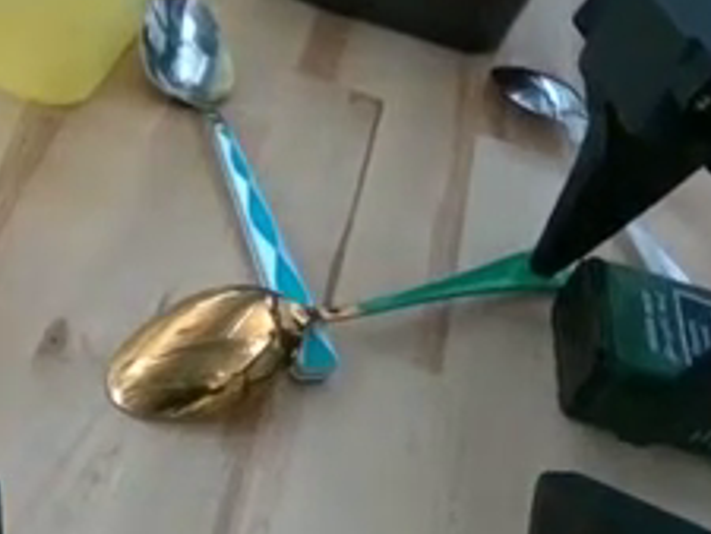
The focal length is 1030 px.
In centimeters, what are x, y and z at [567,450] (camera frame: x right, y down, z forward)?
(7.0, 6.3, 36.0)

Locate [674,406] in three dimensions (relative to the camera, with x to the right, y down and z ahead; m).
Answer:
(0.100, 0.045, 0.347)

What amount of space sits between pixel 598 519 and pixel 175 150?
0.333 meters

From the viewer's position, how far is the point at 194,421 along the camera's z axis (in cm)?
31.7

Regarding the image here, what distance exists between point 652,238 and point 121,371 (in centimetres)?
25.2

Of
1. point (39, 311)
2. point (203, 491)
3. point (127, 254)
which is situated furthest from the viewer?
point (127, 254)

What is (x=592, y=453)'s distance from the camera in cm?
36.2

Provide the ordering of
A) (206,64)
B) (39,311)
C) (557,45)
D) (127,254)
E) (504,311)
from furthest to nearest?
(557,45)
(206,64)
(504,311)
(127,254)
(39,311)

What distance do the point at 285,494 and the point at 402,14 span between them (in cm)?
28.7

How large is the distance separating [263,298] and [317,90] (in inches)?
6.37

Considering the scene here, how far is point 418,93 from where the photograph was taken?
1.612 feet

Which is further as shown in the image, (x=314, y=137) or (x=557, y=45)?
(x=557, y=45)

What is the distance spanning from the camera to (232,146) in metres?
0.398

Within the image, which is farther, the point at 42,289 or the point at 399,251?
the point at 399,251

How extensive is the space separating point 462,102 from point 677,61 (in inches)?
8.40

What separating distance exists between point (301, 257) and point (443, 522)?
116 millimetres

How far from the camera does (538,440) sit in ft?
1.177

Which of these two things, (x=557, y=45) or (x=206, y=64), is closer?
(x=206, y=64)

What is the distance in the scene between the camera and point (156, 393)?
31.1cm

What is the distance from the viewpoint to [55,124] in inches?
15.60

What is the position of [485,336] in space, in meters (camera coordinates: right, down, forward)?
(0.046, 0.026, 0.387)

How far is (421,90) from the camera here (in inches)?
19.44

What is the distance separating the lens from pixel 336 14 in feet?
1.709
